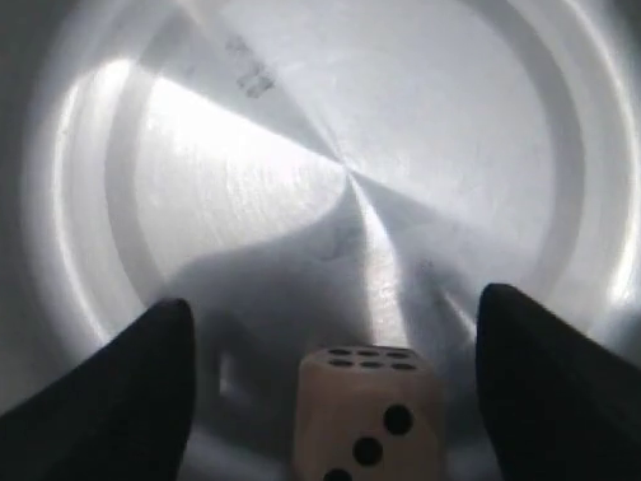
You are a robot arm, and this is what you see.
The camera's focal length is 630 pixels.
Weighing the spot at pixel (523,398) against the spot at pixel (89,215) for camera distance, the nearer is the spot at pixel (523,398).
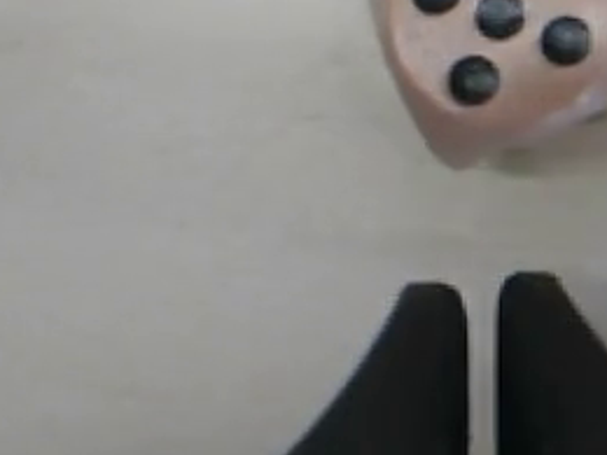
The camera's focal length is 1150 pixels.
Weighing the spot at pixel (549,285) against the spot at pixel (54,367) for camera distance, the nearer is the spot at pixel (549,285).
